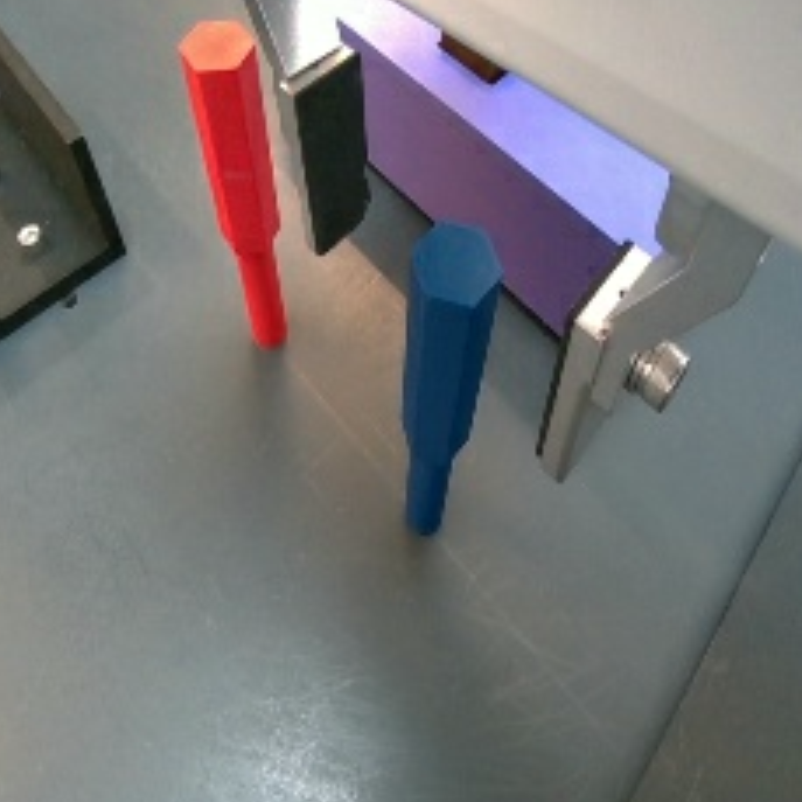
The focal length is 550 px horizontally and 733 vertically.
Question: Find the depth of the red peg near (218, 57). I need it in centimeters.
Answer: 16.1 cm, roughly.

